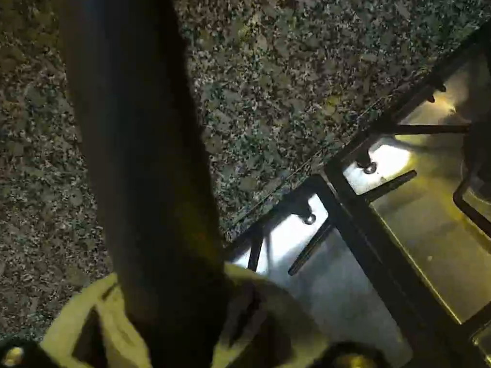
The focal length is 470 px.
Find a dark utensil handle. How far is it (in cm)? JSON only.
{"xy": [123, 48], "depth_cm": 7.7}
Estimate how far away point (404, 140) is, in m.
0.45
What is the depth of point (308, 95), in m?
0.54
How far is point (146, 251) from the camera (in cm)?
8.7
